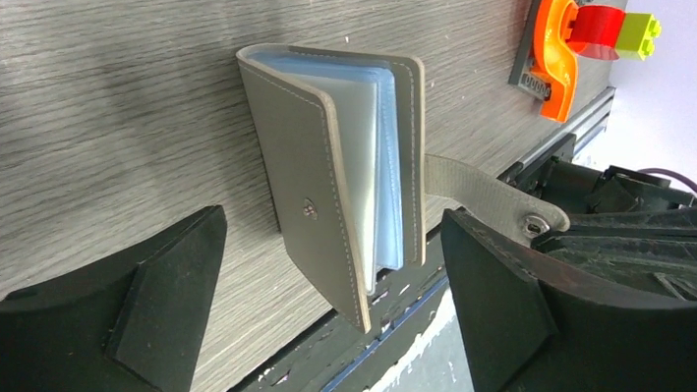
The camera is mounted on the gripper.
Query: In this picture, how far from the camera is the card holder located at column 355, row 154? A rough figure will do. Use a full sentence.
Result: In this image, the depth of the card holder located at column 355, row 154 is roughly 6 in.
